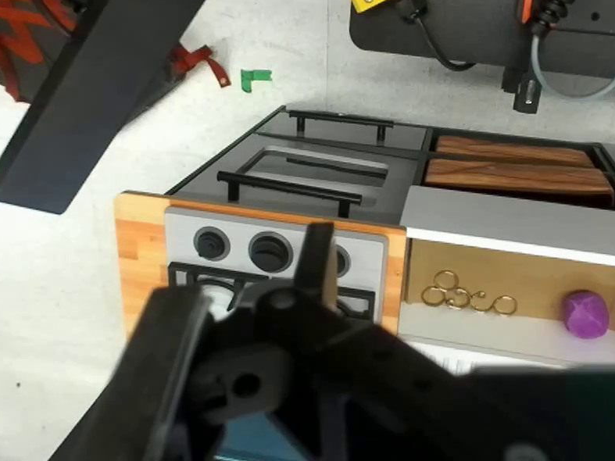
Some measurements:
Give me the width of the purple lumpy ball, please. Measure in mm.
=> Roughly 62 mm
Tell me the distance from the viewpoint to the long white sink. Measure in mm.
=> Roughly 798 mm
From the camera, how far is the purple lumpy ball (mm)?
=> Roughly 787 mm
